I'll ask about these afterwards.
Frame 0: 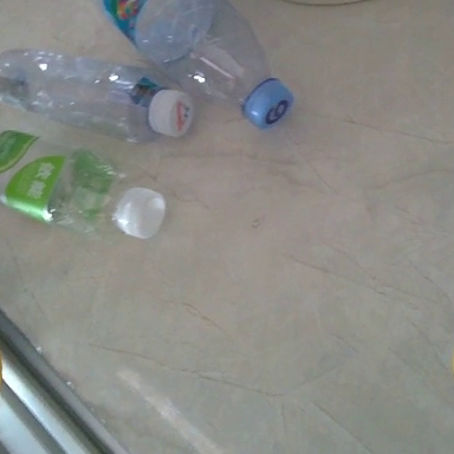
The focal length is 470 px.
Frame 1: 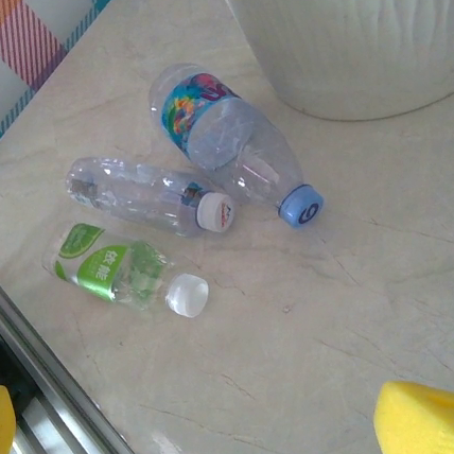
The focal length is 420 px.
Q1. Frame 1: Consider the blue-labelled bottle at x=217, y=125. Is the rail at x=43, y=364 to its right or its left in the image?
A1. left

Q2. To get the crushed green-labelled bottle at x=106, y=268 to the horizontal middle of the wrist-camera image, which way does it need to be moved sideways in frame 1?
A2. right

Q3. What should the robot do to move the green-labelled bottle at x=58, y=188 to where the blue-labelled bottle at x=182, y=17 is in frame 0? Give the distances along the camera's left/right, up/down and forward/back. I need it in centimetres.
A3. 8.3 right; 11.6 up; 0.4 forward

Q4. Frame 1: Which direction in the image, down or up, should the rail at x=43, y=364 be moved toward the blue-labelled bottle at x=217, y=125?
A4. up

